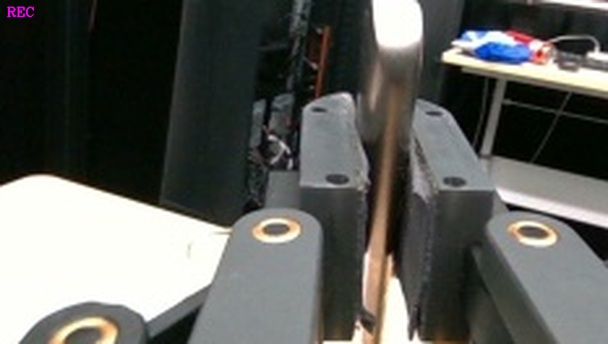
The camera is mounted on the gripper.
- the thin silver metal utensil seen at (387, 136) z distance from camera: 9 centimetres
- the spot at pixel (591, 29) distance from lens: 175 centimetres
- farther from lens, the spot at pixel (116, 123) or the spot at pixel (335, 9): the spot at pixel (335, 9)
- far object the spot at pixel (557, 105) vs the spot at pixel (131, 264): the spot at pixel (557, 105)
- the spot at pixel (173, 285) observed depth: 54 centimetres
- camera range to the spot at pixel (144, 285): 53 centimetres
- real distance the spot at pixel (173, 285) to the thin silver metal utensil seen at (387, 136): 48 centimetres
